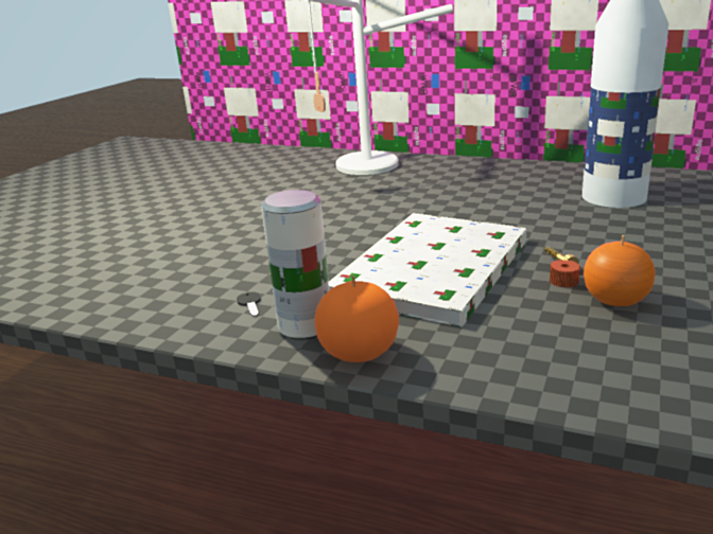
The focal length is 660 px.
Of the can seen at (x=296, y=260) and the key seen at (x=249, y=301), the shallower in depth is the can.
Out of point (x=579, y=114) and the book seen at (x=437, y=265), the one further from the camera is point (x=579, y=114).
In this image, the depth of point (x=677, y=322) is roughly 610 mm.
